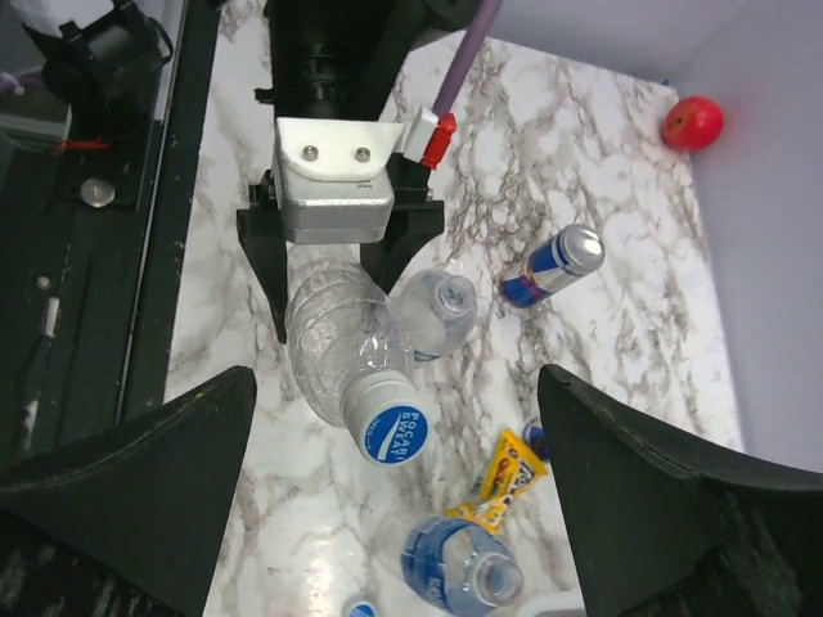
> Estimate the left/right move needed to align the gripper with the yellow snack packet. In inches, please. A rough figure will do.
right 4 inches
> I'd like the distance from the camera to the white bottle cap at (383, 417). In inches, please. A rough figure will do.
7 inches
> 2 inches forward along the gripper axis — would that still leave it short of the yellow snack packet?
yes
